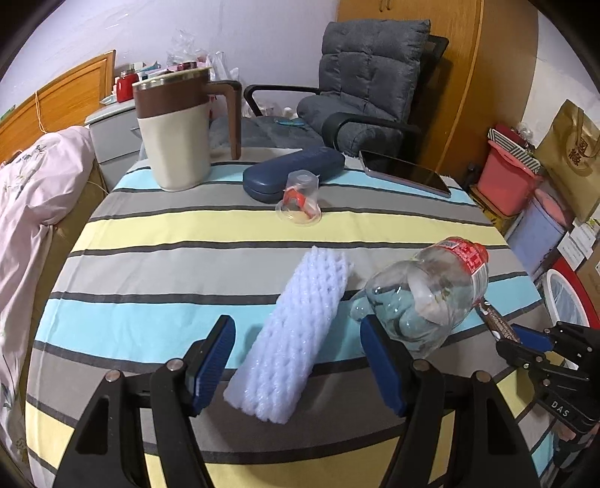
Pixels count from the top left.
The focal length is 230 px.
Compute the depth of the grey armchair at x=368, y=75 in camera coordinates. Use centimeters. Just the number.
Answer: 41.0
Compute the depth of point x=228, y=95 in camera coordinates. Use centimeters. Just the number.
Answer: 17.6
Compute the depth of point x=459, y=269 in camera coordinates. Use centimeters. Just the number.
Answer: 10.9
